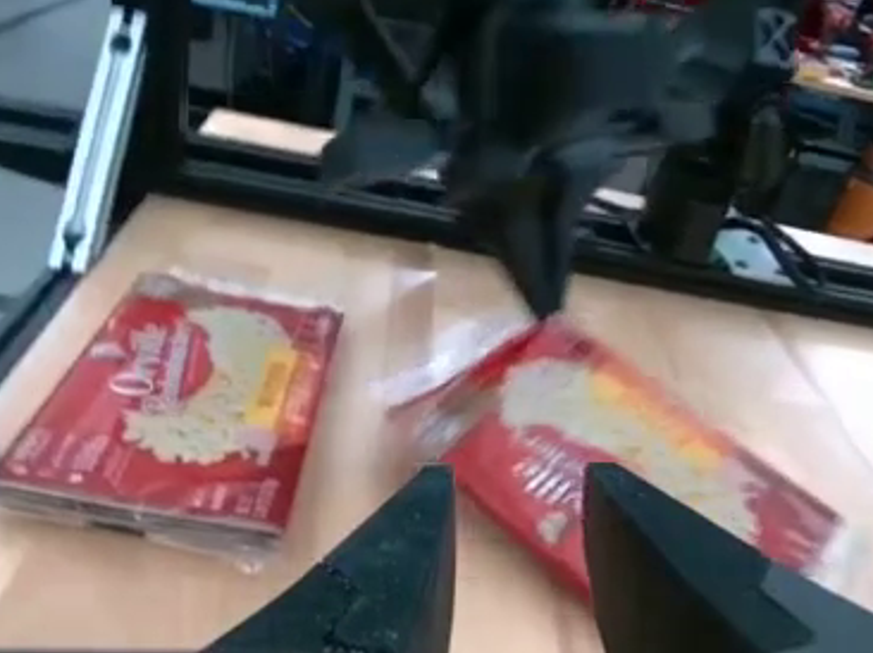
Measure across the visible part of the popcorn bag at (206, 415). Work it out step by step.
Physical size ≈ 9.6 cm
Edges: (61, 383), (308, 438)
Apparent size = √((308 − 61)² + (438 − 383)²) = 253 px
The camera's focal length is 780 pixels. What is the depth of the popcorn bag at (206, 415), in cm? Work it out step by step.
Depth = focal length × physical size / apparent size = 780 × 9.6 / 253 = 29.6 cm
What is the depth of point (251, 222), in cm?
47.4
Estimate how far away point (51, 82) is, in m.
2.699
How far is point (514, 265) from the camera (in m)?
0.353
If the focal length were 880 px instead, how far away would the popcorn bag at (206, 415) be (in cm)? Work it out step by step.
Depth = focal length × physical size / apparent size = 880 × 9.6 / 253 = 33.4 cm
